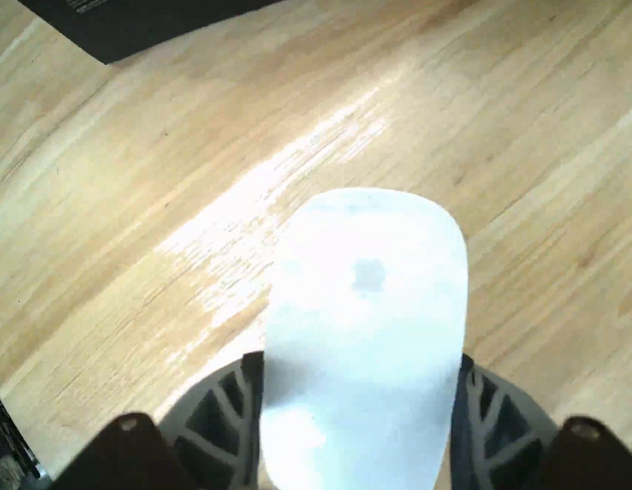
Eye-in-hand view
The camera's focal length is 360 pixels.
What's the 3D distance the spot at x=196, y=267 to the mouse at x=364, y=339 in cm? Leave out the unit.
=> 11.9
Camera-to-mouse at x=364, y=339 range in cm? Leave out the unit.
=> 9.6
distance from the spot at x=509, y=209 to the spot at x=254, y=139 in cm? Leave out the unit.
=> 13.8
